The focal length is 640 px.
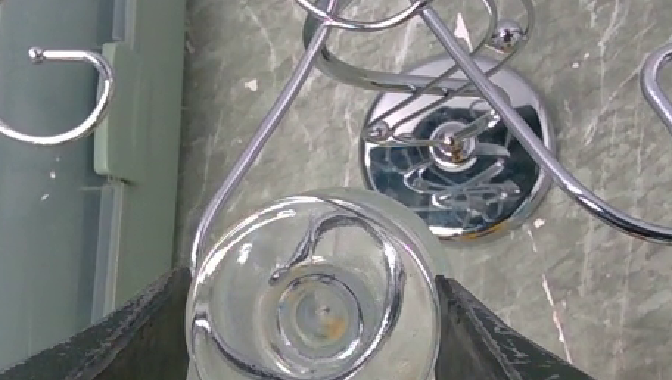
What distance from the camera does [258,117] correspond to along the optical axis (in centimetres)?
53.8

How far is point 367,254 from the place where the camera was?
0.141 m

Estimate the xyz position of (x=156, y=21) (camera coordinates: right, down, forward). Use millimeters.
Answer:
(-139, -131, 501)

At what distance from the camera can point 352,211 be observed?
0.462 feet

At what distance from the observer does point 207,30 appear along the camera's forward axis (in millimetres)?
564

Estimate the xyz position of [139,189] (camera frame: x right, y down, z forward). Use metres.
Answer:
(-0.142, 0.000, 0.461)

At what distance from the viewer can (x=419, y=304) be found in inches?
5.50

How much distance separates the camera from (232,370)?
0.139 metres

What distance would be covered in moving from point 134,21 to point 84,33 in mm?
45

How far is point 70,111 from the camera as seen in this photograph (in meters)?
0.403

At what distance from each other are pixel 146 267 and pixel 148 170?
0.073 meters

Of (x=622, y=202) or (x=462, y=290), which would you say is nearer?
(x=462, y=290)

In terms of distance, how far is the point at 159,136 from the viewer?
0.497 meters

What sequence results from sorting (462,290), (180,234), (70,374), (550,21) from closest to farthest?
(70,374) → (462,290) → (550,21) → (180,234)

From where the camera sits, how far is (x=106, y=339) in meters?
0.100

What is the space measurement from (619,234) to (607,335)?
0.236ft

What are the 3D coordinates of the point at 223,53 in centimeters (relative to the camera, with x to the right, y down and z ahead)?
(-9.7, -11.7, 55.6)

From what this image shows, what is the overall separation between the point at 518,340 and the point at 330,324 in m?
0.051

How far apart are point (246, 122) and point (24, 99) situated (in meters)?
0.196

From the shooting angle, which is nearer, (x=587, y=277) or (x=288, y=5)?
(x=587, y=277)

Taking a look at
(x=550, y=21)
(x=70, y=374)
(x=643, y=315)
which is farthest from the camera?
(x=550, y=21)

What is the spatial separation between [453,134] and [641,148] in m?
0.137

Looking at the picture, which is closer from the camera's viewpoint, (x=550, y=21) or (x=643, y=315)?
(x=643, y=315)
